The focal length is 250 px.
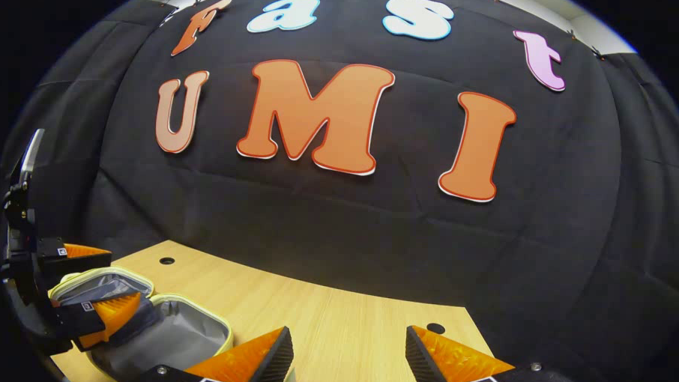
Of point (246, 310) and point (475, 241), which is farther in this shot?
point (475, 241)

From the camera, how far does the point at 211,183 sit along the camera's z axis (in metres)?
0.64

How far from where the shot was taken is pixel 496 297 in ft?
1.79

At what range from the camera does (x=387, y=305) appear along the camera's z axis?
0.58 metres

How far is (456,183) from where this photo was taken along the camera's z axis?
1.725 feet

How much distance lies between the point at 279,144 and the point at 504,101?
0.58 m

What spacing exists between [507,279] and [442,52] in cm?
73.1

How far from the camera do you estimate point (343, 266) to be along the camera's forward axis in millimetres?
618

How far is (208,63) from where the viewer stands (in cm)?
57.9

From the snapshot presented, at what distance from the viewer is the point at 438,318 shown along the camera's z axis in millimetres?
529

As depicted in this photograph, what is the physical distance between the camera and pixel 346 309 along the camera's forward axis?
1.777ft

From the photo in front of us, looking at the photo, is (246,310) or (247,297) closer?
(246,310)

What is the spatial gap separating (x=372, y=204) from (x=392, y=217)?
0.06 metres

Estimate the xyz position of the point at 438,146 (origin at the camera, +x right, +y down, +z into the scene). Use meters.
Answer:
(0.226, -0.123, 0.520)

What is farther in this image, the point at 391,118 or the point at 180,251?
the point at 180,251

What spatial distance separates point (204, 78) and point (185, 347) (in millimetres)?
790

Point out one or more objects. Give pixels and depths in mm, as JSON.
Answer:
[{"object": "open suitcase", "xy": [179, 337], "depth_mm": 313}, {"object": "wooden table", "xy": [344, 308], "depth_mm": 544}]

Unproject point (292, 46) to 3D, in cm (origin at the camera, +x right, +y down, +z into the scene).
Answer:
(-12.7, -45.2, 53.9)
